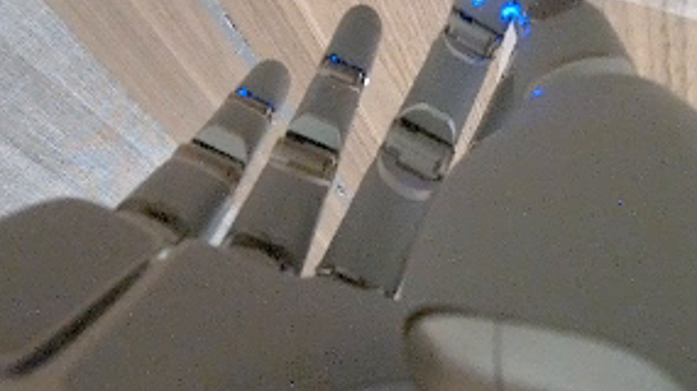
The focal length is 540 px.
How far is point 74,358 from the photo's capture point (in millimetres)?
62

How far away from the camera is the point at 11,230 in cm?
7.5

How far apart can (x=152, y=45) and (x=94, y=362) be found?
14.77 inches

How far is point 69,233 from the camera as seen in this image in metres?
0.075

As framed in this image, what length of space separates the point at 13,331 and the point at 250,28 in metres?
0.246

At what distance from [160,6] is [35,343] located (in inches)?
12.34

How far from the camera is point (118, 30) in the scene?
0.427m

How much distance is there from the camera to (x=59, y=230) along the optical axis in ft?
0.247

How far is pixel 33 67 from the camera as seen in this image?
1.614 feet

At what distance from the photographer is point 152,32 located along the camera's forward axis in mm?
386

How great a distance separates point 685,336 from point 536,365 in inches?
0.54

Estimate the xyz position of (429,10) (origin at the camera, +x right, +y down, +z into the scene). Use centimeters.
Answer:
(3.0, -6.3, 19.2)

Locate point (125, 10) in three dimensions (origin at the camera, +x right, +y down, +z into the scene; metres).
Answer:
(-0.148, -0.117, 0.385)

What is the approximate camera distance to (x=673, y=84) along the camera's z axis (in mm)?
148

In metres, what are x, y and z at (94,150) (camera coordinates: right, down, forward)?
(-0.232, -0.042, 0.544)

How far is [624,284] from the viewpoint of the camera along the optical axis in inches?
1.92
